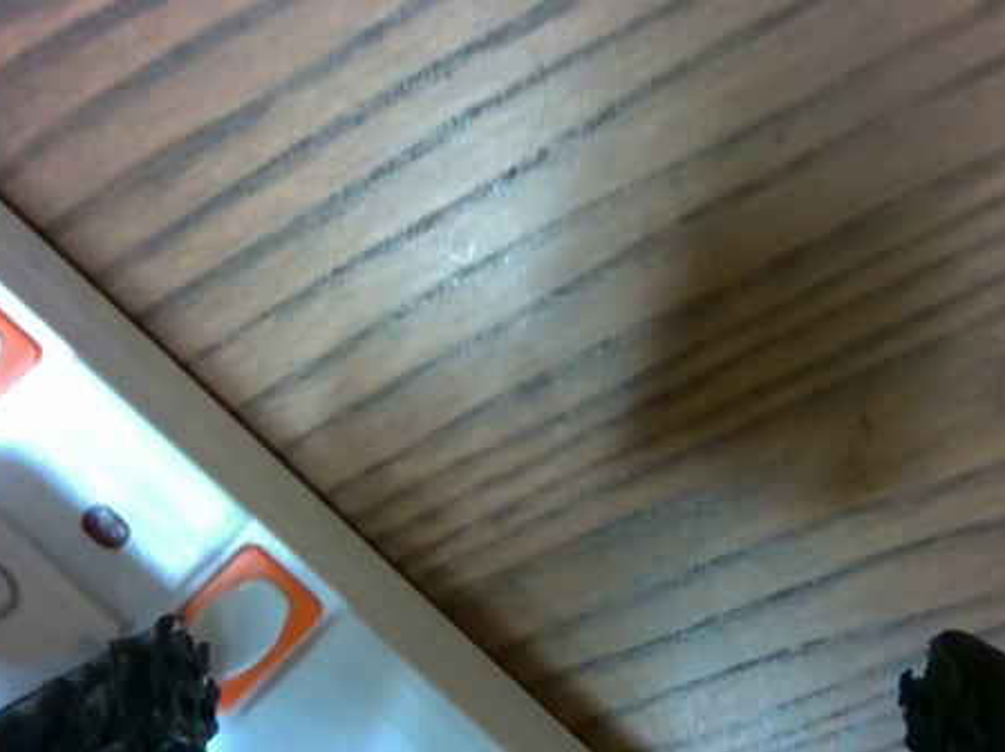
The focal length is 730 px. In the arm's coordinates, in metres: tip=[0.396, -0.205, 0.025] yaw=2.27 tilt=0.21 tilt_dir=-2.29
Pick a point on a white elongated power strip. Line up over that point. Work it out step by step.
White elongated power strip: at (45, 435)
Where the gripper would land: (579, 562)
Offset right in the picture ≈ -0.073 m
Offset up in the picture ≈ 0.028 m
Picture right, in the arm's axes = (cos(yaw), sin(yaw)) = (cos(2.27), sin(2.27)) = (-0.644, 0.765)
Picture up, in the arm's axes = (-sin(yaw), cos(yaw)) = (-0.765, -0.644)
Move = offset right · picture right + offset up · picture up = -0.073 · (-0.644, 0.765) + 0.028 · (-0.765, -0.644) = (0.026, -0.074) m
Target = tip + move = (0.396, -0.205) + (0.026, -0.074) = (0.422, -0.279) m
Length of the move = √(0.026² + (-0.074)²) = 0.078 m
Lined up to begin with (within 0.02 m)? 0.078 ≥ 0.02, so no
